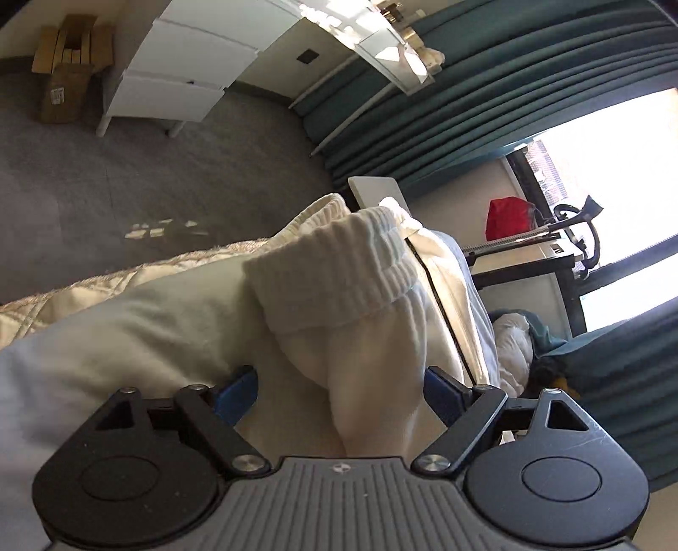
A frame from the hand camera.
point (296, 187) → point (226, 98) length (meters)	0.563
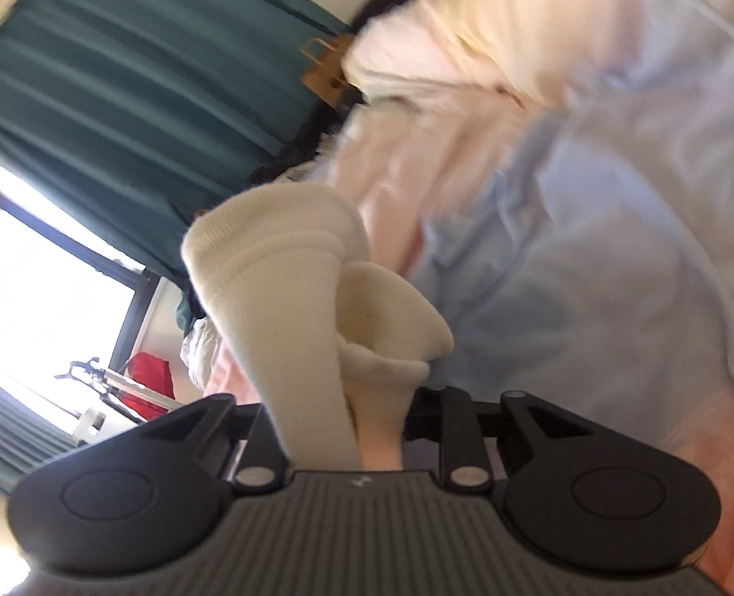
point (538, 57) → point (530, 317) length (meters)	0.188
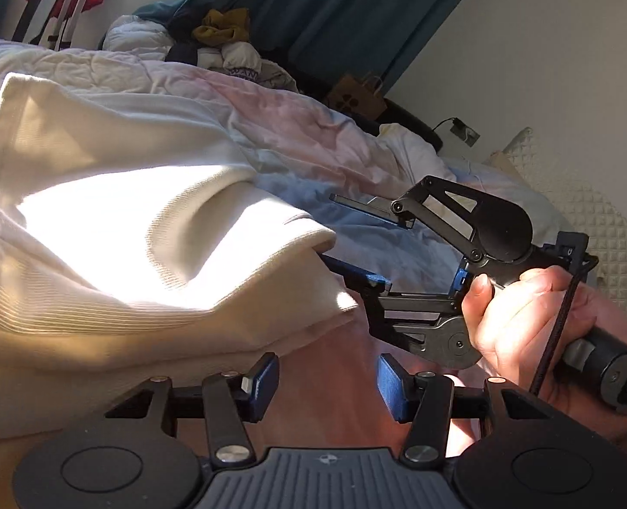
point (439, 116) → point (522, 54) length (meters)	0.672
